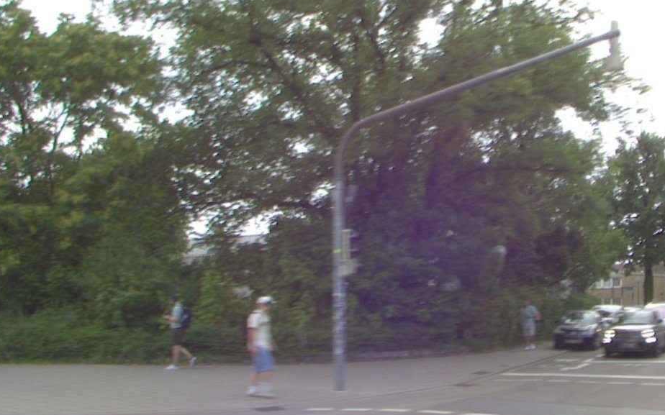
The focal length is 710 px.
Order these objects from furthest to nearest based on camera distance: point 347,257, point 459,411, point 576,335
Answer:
point 576,335 → point 347,257 → point 459,411

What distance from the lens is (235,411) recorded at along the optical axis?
460 inches

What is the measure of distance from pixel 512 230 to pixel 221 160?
1262cm

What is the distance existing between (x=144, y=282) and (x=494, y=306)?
11881 mm

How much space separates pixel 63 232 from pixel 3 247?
3055 mm

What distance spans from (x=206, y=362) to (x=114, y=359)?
7.74ft

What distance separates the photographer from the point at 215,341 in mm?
19177

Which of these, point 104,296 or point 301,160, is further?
point 301,160

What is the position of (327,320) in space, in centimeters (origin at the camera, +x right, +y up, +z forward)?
(-13, -328, 2117)

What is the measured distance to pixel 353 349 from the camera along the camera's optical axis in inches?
799

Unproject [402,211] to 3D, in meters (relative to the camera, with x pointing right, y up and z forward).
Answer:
(2.35, -0.13, 23.51)

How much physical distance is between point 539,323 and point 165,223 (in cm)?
1404

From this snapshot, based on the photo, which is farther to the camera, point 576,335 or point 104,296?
point 576,335

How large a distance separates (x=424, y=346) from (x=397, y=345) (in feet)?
3.70

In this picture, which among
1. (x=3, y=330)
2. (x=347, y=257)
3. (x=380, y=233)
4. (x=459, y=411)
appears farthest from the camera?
(x=380, y=233)

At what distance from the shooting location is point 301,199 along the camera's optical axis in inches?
1008

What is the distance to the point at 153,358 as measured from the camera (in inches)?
741

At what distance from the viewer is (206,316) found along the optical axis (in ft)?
64.7

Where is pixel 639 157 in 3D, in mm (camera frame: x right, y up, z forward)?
(31538, 5007, 71405)

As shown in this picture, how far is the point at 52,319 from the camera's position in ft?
66.6

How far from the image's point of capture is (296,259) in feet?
72.0

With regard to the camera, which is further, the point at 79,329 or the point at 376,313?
the point at 376,313

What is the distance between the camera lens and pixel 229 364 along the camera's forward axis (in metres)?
18.9
